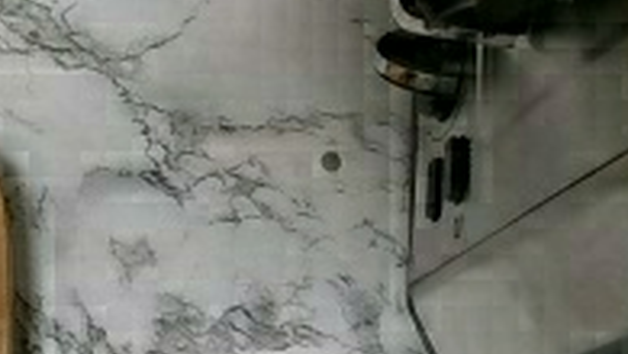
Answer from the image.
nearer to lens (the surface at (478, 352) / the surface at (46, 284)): the surface at (478, 352)
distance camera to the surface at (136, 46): 11.5 inches
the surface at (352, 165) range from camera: 11.6 inches
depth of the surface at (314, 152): 11.5 inches
